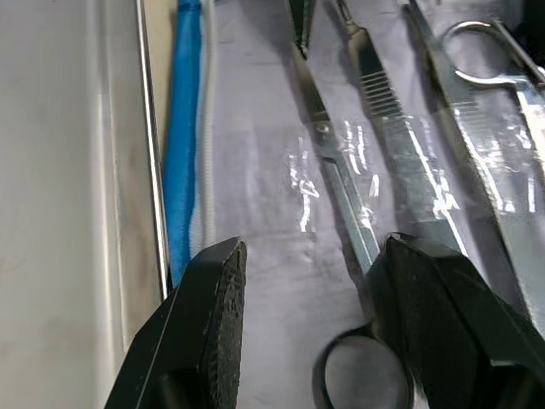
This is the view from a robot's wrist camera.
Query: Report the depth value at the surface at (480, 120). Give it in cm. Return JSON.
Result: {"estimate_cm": 11.5}
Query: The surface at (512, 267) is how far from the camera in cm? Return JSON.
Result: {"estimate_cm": 9.7}
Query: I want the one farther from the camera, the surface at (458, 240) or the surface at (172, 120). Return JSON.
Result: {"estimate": "surface at (172, 120)"}
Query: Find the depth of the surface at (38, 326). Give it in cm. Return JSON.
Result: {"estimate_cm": 10.7}
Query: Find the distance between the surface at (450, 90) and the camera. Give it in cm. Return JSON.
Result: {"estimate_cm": 12.0}
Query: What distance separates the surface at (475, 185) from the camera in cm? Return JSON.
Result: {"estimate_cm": 10.7}
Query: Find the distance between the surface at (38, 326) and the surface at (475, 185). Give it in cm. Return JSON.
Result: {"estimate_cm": 12.8}
